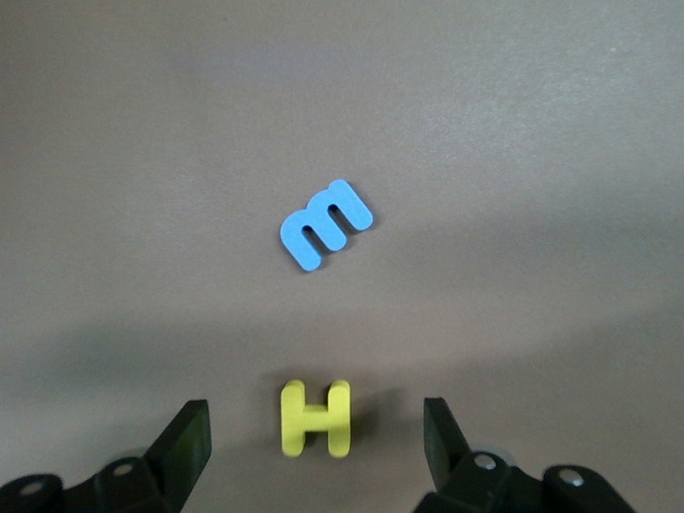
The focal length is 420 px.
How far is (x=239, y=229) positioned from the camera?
182mm

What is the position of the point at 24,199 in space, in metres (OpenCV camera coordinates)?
(-0.145, -0.027, 0.185)

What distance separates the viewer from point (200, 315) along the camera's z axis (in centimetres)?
18.6

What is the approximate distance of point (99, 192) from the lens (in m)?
0.18

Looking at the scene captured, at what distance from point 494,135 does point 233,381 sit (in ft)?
0.52

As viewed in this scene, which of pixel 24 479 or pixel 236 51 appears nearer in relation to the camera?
pixel 24 479

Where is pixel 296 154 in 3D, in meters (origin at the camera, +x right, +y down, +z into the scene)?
(-0.021, -0.045, 0.178)

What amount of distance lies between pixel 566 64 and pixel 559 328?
0.368 feet

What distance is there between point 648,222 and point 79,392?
265 mm

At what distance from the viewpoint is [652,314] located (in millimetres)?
178

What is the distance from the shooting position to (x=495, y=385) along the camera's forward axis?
0.18m

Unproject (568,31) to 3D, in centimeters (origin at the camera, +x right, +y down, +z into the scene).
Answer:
(9.3, -9.4, 17.0)

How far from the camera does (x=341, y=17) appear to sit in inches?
6.82

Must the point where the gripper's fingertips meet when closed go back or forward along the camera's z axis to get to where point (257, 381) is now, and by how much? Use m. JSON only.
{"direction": "forward", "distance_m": 0.023}

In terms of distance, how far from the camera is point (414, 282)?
0.18 metres

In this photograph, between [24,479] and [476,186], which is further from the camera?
[476,186]

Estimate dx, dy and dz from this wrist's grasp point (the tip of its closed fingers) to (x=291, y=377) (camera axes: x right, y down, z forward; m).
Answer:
(-0.013, -0.006, 0.023)

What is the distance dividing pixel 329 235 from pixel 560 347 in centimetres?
11.2

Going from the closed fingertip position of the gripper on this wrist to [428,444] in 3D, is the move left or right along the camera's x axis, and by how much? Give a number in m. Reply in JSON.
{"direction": "right", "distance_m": 0.040}

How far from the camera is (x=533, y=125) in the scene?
0.17m

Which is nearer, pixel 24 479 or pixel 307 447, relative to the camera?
pixel 24 479

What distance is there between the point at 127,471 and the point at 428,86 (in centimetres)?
17.1

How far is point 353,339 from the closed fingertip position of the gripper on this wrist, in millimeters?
34

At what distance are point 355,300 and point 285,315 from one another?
3.2 centimetres

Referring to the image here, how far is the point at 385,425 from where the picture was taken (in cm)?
18.6
